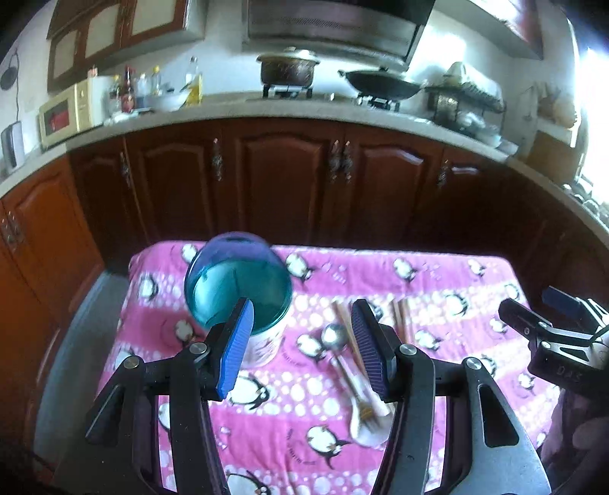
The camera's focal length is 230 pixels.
Seen from the camera, which is farther off, point [162, 153] or point [403, 385]? -> Point [162, 153]
Seen from the camera, which is farther off, point [485, 267] or point [124, 258]? -> Point [124, 258]
Seen from the camera, which is farther off, point [166, 338] or point [181, 181]? -> Point [181, 181]
